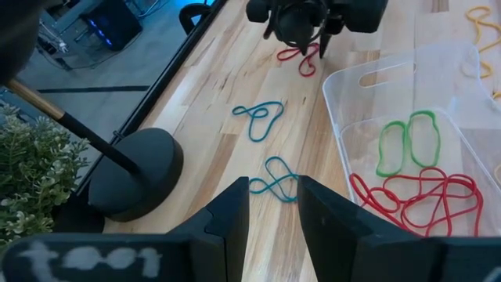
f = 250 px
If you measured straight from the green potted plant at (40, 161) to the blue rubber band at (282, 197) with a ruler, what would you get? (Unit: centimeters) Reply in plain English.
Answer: The Euclidean distance from the green potted plant at (40, 161) to the blue rubber band at (282, 197) measures 26.5 centimeters.
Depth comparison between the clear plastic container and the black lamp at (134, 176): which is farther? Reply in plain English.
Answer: Of the two, the clear plastic container and the black lamp at (134, 176), the farther is the black lamp.
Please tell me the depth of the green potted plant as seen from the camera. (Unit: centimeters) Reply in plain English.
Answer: The distance between the camera and the green potted plant comes out to 26.5 centimeters.
